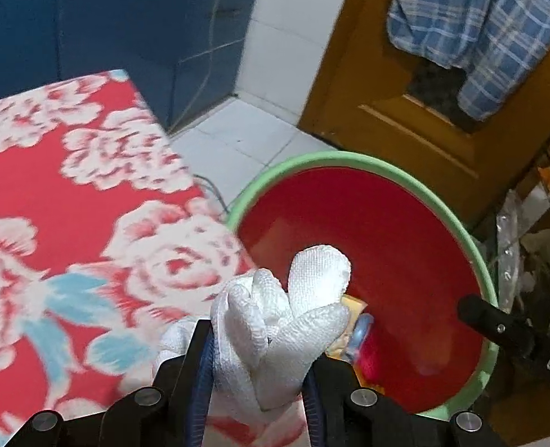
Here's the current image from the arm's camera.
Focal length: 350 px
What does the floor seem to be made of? It looks like it's made of pale, glossy tiles.
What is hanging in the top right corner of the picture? It's a piece of blue and white checked cloth.
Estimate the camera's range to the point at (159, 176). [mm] The depth is 235 millimeters.
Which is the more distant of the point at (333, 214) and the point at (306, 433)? The point at (333, 214) is the farther one.
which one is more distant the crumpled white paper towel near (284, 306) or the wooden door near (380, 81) My answer is the wooden door.
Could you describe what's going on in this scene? A black gripper is holding a bunched-up white cloth or paper towel at the edge of a surface with a red floral covering. Next to it is a round red container with a green rim and a few small items inside. A tiled floor and some brown wooden panelling can be seen behind.
